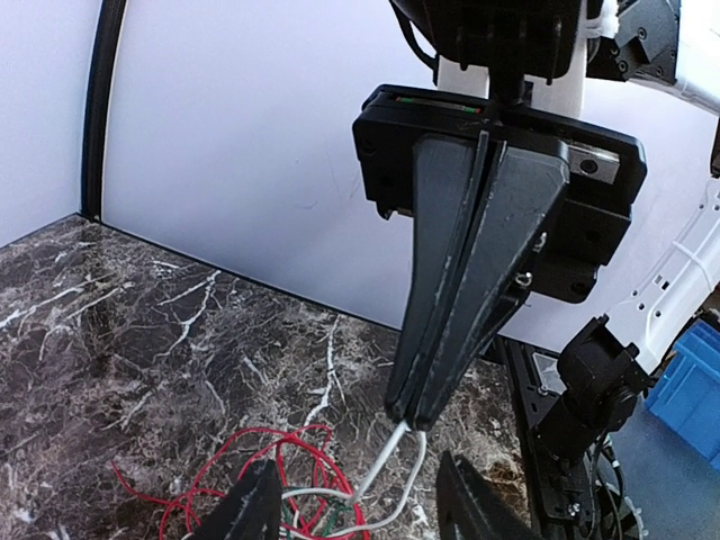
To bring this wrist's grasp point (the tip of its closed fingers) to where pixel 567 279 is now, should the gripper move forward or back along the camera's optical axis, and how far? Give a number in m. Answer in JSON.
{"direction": "forward", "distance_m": 0.036}

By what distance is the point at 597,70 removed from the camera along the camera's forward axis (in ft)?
0.49

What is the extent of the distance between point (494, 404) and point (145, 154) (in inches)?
24.47

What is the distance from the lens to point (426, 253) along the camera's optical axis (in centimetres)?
9.6

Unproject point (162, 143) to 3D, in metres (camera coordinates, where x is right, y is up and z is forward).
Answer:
(-0.295, 0.201, 0.534)

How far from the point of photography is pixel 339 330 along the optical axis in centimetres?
46.6

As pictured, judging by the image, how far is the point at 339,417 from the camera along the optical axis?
0.34 m

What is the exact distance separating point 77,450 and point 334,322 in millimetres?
326

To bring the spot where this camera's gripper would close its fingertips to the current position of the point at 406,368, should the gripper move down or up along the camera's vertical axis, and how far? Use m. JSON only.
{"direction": "up", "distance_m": 0.031}

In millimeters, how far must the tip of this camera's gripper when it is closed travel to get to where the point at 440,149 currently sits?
92

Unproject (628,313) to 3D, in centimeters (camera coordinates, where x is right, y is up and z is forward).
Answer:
(25.1, -3.8, 28.6)

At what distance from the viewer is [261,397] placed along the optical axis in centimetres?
33.7

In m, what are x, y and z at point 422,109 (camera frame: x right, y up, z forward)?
(0.023, 0.052, 0.115)

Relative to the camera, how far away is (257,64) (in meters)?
0.47

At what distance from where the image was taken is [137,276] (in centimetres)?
43.9

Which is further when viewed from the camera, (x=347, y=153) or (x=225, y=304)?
(x=347, y=153)

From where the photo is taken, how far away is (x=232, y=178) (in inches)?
21.13

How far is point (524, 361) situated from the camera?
0.50 metres

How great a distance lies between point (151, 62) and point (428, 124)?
0.57 meters

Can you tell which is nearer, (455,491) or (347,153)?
(455,491)

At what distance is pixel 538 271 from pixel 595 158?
4.9 centimetres

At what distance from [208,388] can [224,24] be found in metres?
0.47

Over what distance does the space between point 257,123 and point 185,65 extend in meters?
0.15

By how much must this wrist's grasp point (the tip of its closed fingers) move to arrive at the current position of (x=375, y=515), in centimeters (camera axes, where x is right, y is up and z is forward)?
(1.6, -13.4, 16.4)

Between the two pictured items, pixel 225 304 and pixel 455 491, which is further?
pixel 225 304

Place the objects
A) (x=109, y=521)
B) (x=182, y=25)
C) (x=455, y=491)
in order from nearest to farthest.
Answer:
(x=455, y=491) < (x=109, y=521) < (x=182, y=25)

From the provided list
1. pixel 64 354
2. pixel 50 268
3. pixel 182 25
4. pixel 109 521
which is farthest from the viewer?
pixel 182 25
